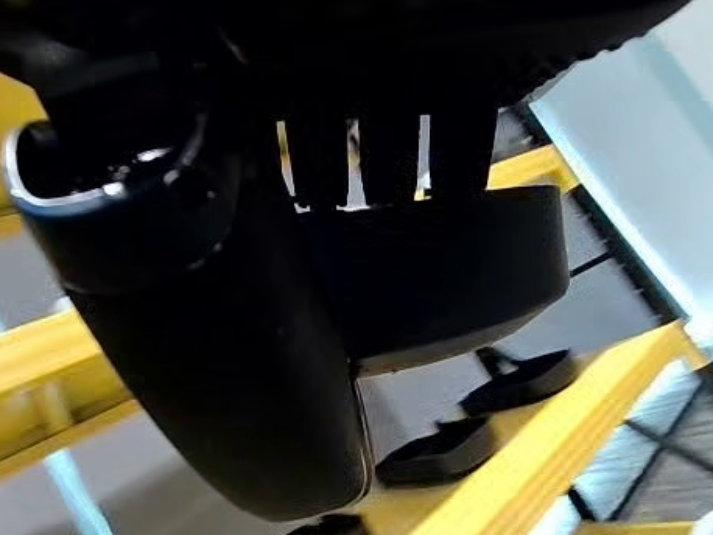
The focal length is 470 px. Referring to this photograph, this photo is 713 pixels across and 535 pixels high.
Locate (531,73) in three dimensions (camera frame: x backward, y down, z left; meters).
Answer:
(-0.063, -0.025, -0.023)

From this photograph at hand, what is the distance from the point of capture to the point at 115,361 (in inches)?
2.43

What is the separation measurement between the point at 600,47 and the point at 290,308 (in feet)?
0.16

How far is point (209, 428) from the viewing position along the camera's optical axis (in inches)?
2.56

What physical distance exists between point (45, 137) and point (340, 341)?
1.85 inches

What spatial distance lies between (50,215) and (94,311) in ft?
0.04

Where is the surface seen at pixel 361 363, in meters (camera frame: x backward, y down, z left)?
(-0.079, 0.016, -0.001)

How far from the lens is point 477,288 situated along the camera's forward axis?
0.284ft

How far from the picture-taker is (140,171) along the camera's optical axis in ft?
0.16

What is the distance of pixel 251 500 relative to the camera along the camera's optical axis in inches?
3.01

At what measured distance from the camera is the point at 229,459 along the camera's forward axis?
2.71 inches

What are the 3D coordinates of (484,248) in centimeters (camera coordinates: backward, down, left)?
(-8.8, -0.4, -2.4)

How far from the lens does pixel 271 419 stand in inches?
2.59

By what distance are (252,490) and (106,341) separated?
0.113 ft

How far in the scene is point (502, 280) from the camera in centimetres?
8.9

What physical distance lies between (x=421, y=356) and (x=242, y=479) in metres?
0.04

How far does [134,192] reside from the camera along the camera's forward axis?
4.8 centimetres
